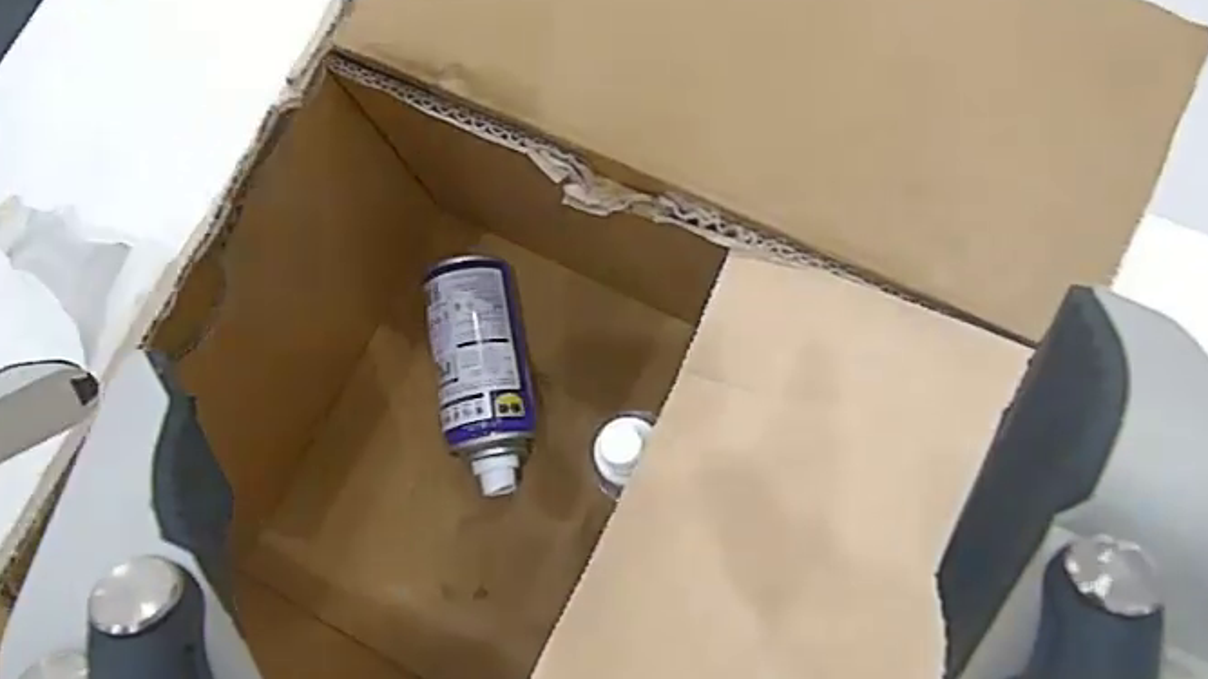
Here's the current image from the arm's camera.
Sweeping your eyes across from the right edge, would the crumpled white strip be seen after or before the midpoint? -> after
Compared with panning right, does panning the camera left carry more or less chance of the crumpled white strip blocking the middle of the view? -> more
